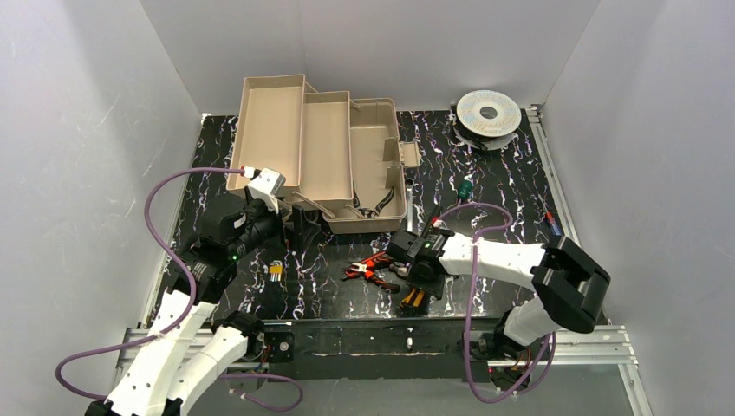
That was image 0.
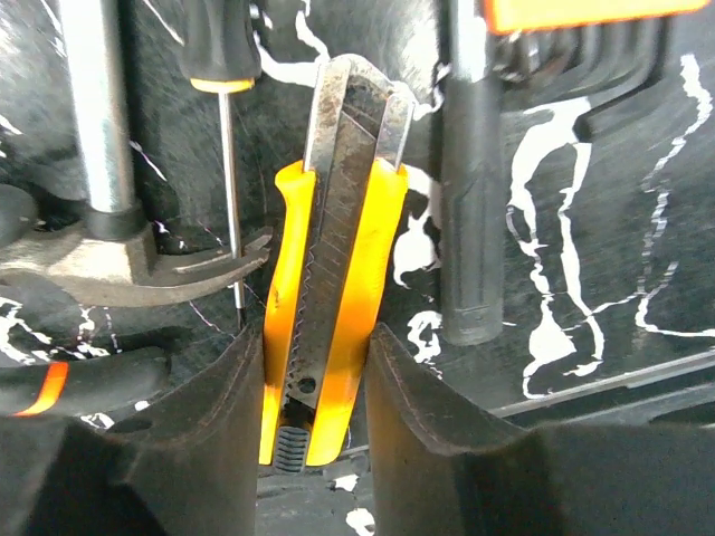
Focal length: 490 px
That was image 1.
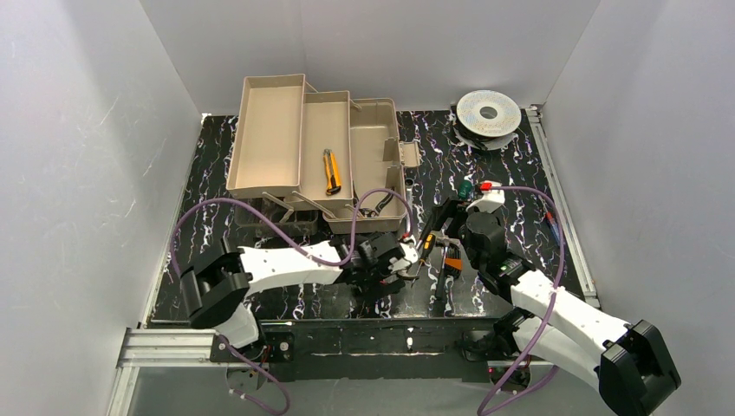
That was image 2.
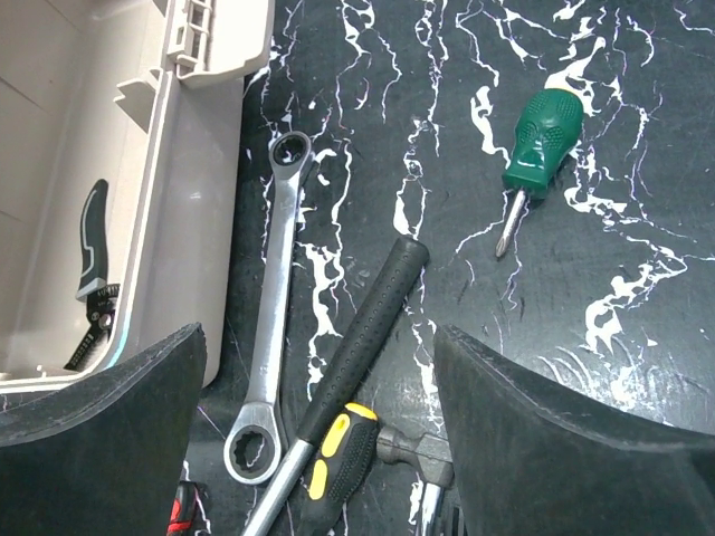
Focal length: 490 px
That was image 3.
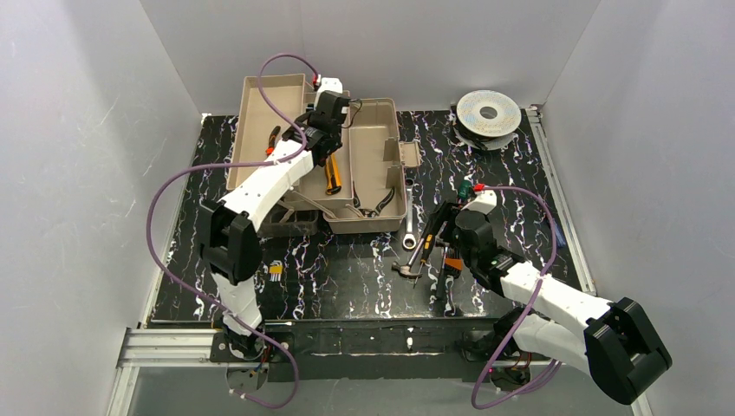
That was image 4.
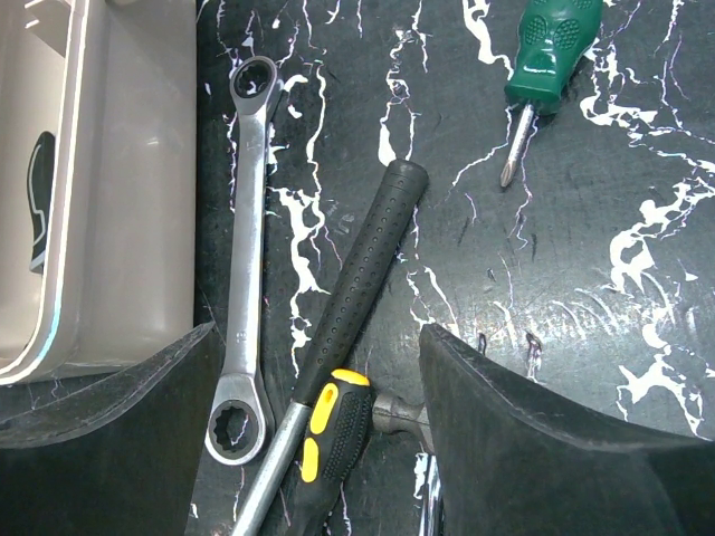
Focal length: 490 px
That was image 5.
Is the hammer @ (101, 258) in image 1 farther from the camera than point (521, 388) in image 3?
Yes.
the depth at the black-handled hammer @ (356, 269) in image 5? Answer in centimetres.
23.2 centimeters.
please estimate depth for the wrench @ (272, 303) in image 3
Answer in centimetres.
30.0 centimeters.
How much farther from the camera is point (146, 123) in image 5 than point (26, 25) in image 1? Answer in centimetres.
12.9 centimeters.
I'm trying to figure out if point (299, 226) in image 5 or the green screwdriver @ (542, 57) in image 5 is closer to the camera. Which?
The green screwdriver @ (542, 57) in image 5.
